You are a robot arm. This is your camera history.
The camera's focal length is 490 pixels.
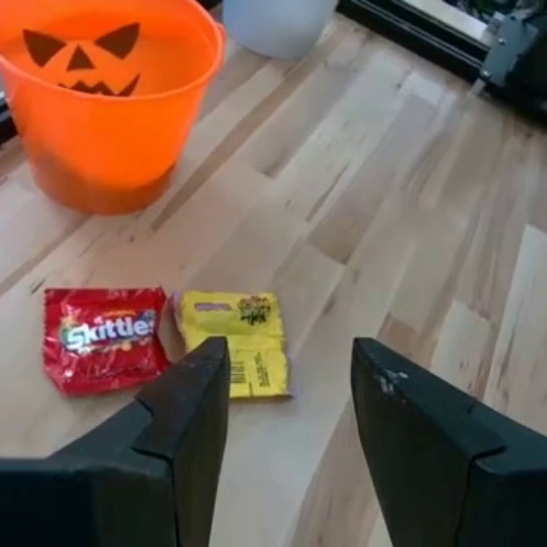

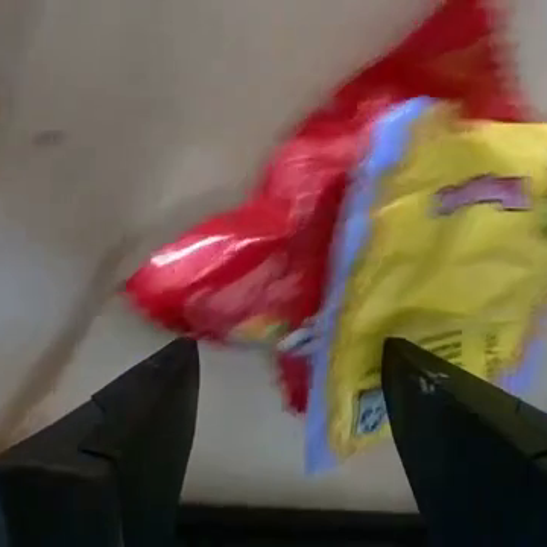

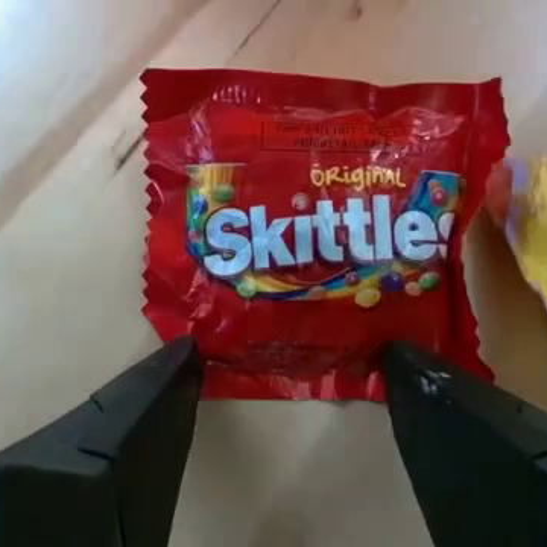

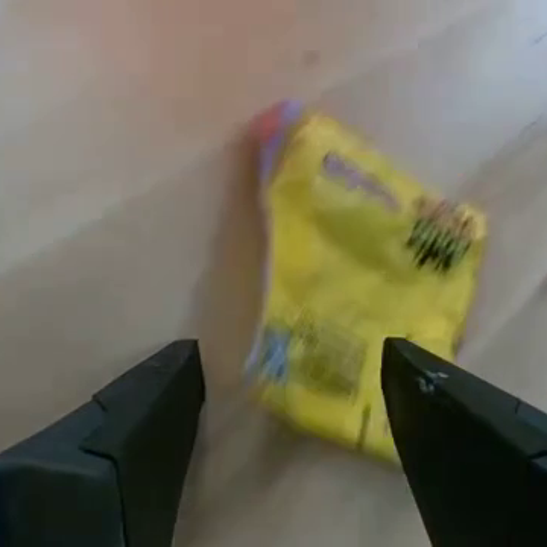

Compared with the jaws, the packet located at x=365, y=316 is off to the right.
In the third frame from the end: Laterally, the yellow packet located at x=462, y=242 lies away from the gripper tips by 1.2 inches right.
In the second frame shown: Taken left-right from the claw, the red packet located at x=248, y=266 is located 0.4 inches left.
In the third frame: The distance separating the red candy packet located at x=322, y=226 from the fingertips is 1.2 inches.
